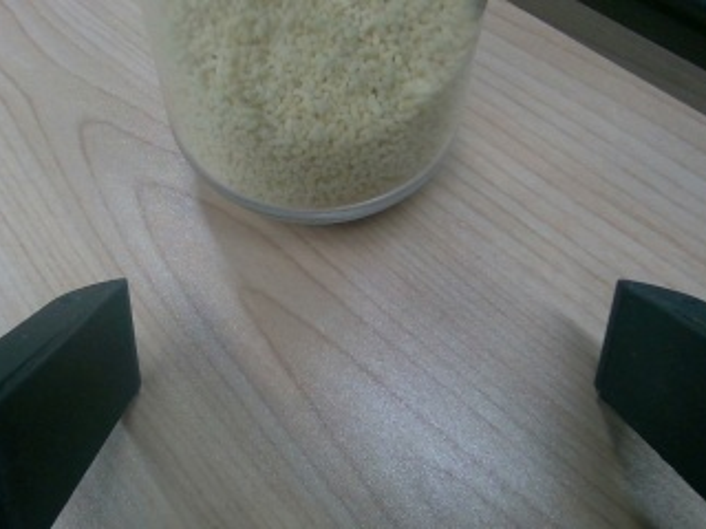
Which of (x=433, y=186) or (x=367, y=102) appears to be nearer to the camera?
(x=367, y=102)

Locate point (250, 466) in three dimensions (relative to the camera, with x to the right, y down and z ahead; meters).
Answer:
(-0.021, 0.041, 0.096)

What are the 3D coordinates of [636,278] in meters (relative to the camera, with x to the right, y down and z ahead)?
(0.070, 0.004, 0.122)

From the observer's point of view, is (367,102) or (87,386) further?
(367,102)

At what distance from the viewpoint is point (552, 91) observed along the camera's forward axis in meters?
0.150

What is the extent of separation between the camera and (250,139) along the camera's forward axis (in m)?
0.094

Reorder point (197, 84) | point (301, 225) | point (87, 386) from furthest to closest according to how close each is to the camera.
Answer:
1. point (301, 225)
2. point (197, 84)
3. point (87, 386)

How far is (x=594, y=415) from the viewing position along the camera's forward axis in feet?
0.348

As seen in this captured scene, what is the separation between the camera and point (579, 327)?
0.115 meters

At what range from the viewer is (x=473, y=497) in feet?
0.318

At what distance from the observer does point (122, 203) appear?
0.122 meters

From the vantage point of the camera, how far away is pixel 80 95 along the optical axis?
138mm

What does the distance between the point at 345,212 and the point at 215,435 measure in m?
0.055

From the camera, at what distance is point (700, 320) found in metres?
0.072

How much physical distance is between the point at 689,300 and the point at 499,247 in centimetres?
4.8

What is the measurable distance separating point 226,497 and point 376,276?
0.058 meters

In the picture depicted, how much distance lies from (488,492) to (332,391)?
37 mm

